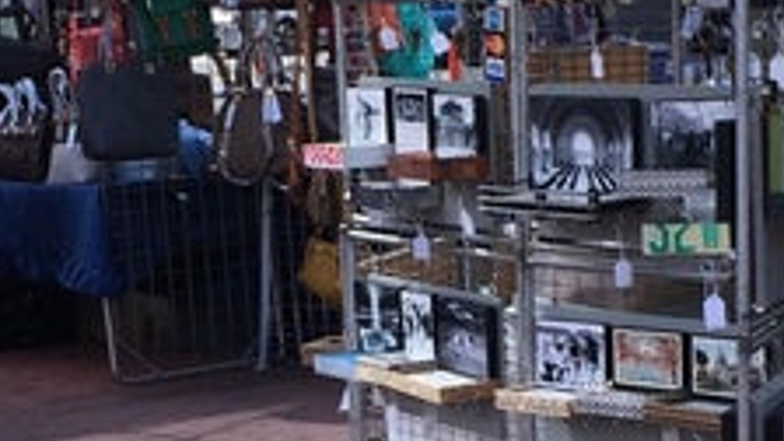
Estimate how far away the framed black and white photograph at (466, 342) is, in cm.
598.0
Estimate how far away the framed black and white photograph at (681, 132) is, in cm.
526.6
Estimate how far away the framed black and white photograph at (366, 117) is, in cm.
614.3
